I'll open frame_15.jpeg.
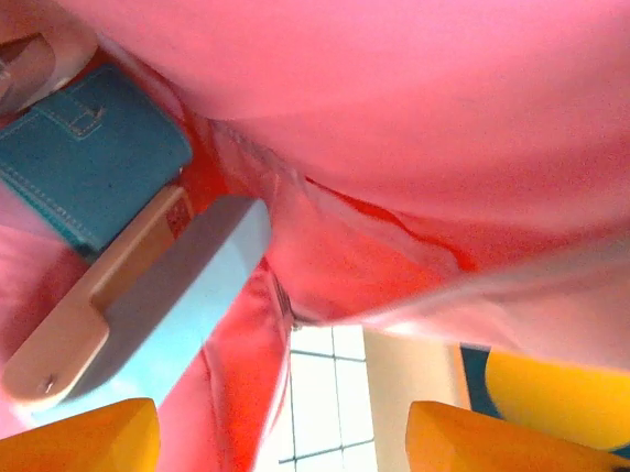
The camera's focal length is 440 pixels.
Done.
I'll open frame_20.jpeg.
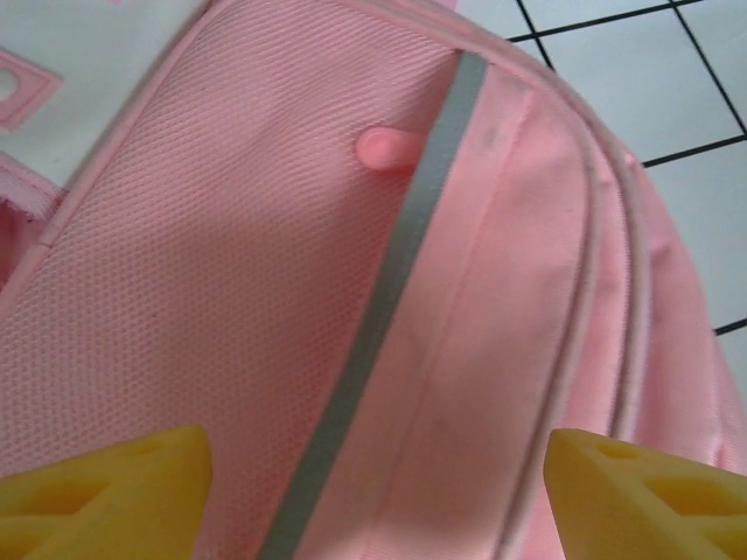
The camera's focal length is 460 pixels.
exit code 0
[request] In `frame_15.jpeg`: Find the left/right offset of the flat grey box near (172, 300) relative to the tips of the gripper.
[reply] The TCP must translate sideways to align with the flat grey box near (172, 300), by 4.7 centimeters left.
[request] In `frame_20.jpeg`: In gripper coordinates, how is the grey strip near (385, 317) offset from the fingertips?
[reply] For the jaws to reach the grey strip near (385, 317), they need to travel 0.2 centimeters right, 1.2 centimeters up and 3.2 centimeters forward.
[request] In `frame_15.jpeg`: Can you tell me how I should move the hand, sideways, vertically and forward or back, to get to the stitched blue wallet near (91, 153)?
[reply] To bring the fingertips to the stitched blue wallet near (91, 153), the gripper must move 9.4 centimeters left, 2.6 centimeters up and 14.9 centimeters forward.
